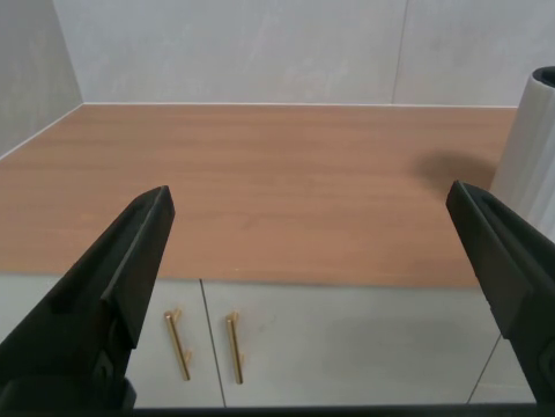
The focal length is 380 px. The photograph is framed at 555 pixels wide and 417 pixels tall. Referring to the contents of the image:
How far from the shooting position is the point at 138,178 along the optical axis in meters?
0.623

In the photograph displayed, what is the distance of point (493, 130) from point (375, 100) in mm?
275

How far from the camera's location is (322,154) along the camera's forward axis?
2.256 ft

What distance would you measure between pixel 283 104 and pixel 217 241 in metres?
0.557

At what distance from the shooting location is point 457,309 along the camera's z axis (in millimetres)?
461

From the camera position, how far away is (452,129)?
787mm

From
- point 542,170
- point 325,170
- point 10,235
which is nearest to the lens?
point 542,170

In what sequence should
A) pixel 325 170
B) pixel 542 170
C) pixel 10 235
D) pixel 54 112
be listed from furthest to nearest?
pixel 54 112, pixel 325 170, pixel 10 235, pixel 542 170

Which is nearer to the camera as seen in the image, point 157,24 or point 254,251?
point 254,251

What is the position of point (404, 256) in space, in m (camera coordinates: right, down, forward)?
(0.150, 0.057, 0.442)

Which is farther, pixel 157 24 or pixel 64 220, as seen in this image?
pixel 157 24

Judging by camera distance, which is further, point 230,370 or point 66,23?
point 66,23

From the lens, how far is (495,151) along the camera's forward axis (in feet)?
2.261

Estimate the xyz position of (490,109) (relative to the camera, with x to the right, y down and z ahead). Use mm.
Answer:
(516, -239, 897)

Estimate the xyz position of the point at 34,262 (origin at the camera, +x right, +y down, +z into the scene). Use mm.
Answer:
(-294, 65, 457)

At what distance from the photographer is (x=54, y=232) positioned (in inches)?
19.77

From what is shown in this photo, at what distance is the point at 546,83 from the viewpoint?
38.5 centimetres

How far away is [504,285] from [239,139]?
688 mm

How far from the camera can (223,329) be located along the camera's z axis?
52.1 centimetres

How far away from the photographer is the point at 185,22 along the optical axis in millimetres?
847

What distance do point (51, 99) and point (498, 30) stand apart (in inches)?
38.84

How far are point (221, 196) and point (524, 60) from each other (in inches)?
30.45

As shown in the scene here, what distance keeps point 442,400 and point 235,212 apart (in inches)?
17.09
